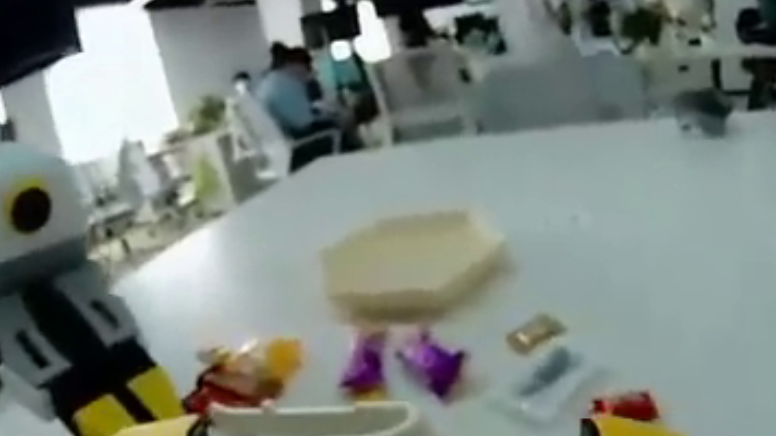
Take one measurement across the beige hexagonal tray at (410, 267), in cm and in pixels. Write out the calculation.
Physical span ≈ 19.7 cm
Opposite edges: (322, 276), (502, 256)
Apparent span = √((502 - 322)² + (276 - 256)²) = 181 px
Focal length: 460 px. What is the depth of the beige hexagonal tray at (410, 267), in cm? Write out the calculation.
Distance = focal length × physical span / apparent span = 460 × 19.7 / 181 = 50.1 cm
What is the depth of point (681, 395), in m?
0.248
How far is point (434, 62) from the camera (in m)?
2.227
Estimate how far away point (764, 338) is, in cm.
26.0
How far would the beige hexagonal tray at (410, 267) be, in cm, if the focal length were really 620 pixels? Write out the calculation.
Distance = focal length × physical span / apparent span = 620 × 19.7 / 181 = 67.5 cm
